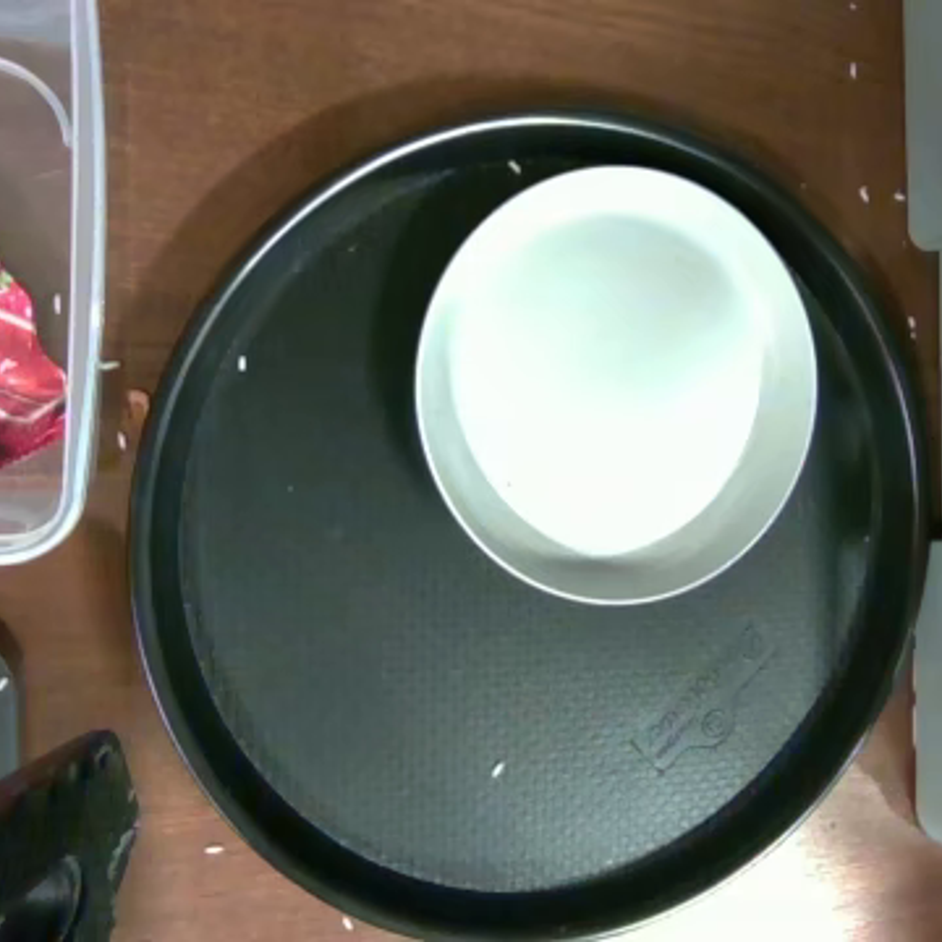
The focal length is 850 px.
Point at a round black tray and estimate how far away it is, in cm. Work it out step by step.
Location: (501, 757)
Opposite edges: (134, 524), (922, 524)
Size in the image = 922 − 134 = 788 px
True size ≈ 35.7 cm
Distance = focal length × true size / size in the image = 850 × 35.7 / 788 = 38.5 cm
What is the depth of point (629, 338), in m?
0.38
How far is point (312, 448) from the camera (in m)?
0.34
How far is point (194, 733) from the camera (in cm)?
32.0
